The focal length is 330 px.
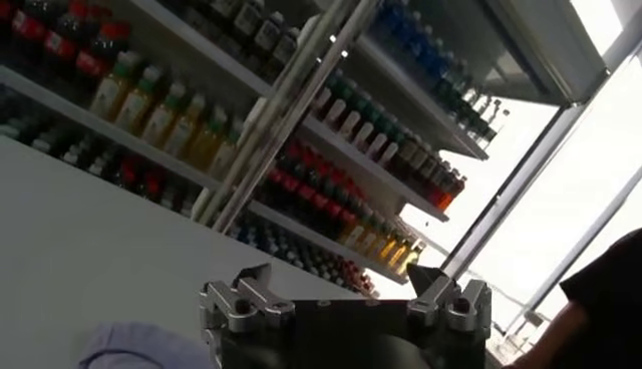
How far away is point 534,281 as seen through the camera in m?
2.836

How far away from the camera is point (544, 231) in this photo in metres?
2.718

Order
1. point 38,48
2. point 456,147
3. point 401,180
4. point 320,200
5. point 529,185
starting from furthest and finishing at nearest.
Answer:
point 529,185 > point 456,147 > point 401,180 > point 320,200 > point 38,48

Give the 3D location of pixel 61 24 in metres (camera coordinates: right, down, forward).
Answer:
(-0.657, -0.418, 0.831)

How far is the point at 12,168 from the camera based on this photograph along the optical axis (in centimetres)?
40.1

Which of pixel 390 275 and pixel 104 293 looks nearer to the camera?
pixel 104 293

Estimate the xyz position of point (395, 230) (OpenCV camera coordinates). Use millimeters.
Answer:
(328, 176, 1456)

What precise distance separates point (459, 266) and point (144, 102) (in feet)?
8.246

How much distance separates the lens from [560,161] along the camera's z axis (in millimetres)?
2576

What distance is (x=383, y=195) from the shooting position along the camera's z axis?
1.784 m

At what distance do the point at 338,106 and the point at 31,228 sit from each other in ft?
3.257

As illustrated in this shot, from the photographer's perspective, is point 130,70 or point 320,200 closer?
point 130,70

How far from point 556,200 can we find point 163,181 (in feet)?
9.448

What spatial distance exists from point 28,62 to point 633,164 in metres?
3.738

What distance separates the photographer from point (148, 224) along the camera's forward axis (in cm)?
48.3

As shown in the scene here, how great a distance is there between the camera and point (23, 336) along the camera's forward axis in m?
0.250

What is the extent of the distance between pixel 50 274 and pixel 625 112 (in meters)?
3.495

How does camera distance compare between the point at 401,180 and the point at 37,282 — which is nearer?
the point at 37,282

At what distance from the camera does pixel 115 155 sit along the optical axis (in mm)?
1112

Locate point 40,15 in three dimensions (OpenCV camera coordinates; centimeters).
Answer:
(-69.6, -43.3, 81.6)

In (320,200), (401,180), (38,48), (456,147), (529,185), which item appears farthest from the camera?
(529,185)

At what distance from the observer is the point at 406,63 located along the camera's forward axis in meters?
1.284

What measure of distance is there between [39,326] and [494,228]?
283.2 cm
